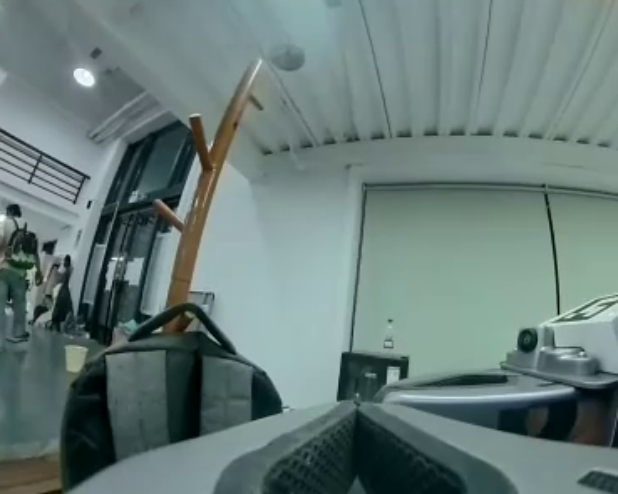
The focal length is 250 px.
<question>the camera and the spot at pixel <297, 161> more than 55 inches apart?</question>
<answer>Yes</answer>
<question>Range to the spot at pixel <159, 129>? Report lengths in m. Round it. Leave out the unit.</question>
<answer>5.00</answer>
